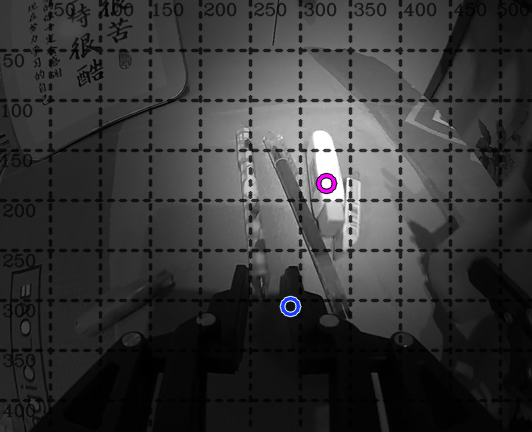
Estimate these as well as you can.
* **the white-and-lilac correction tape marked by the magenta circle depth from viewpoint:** 0.14 m.
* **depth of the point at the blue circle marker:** 0.09 m.
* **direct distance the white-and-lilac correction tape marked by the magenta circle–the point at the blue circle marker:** 0.08 m.
